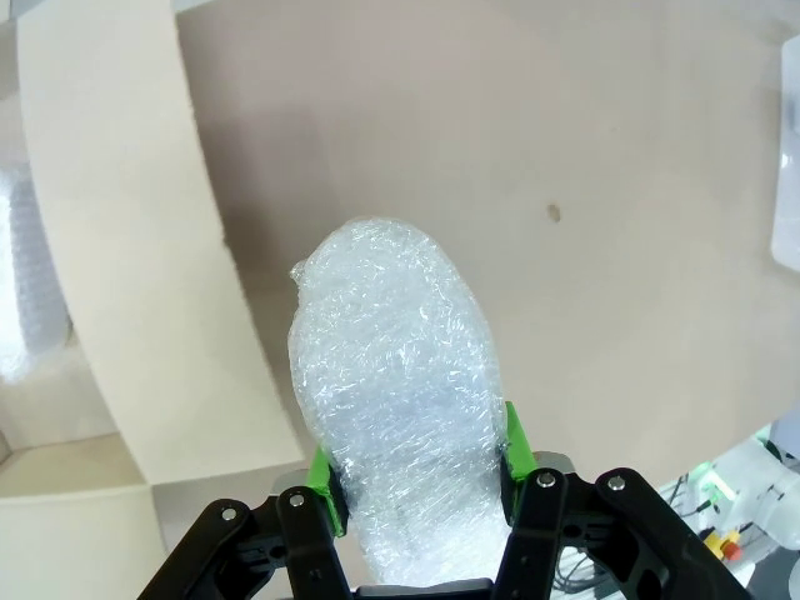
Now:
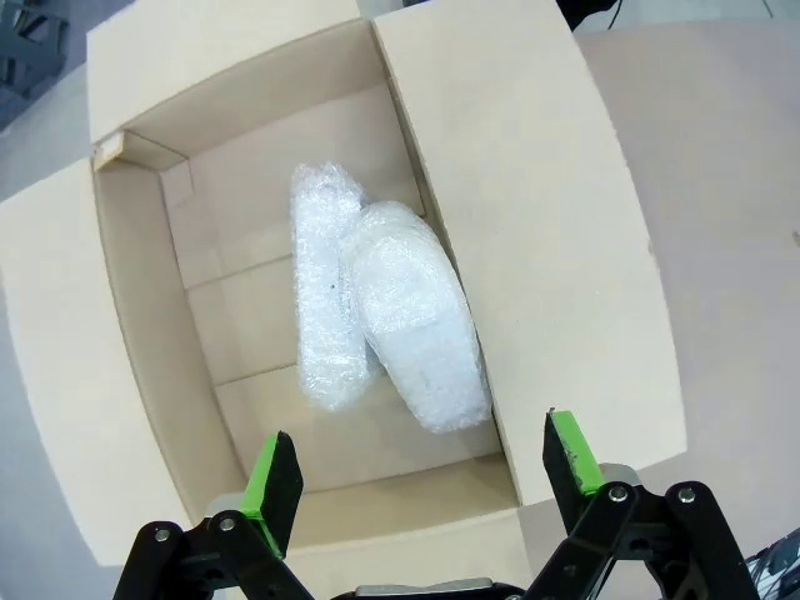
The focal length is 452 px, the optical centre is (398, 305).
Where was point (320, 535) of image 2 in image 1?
[28, 490]
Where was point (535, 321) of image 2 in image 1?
[116, 316]
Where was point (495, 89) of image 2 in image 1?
[89, 77]
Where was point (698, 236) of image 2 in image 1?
[394, 207]
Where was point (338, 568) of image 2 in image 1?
[36, 521]
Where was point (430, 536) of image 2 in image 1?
[87, 502]
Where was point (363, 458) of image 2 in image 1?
[72, 419]
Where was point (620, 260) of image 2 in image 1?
[191, 254]
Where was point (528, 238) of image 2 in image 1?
[104, 232]
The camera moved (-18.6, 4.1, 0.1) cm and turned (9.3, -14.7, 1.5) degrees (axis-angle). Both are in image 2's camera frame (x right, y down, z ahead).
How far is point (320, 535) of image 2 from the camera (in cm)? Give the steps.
Match in image 1: (28, 490)
Lens distortion: too large to triangulate
Depth ≈ 32.2 cm
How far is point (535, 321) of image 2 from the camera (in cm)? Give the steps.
Match in image 1: (116, 316)
Lens distortion: too large to triangulate
Depth ≈ 26.3 cm
